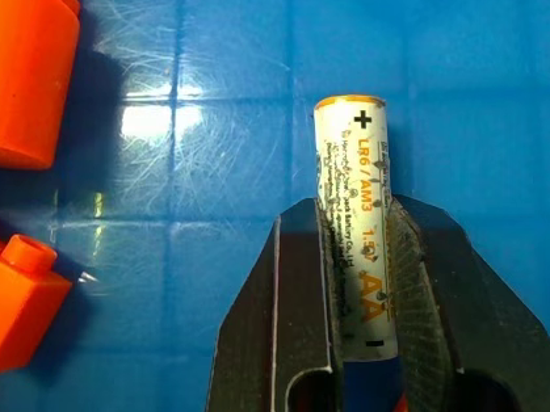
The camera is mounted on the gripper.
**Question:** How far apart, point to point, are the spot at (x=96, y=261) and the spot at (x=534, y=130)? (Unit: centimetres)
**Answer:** 10 cm.

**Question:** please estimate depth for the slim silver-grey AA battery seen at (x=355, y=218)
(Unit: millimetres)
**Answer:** 93 mm.

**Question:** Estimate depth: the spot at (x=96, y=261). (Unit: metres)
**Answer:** 0.11 m.

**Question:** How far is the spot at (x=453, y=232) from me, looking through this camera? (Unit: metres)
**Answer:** 0.08 m.

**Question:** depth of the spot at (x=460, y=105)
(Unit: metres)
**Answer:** 0.11 m.

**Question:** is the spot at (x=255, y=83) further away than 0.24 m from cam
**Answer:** No.

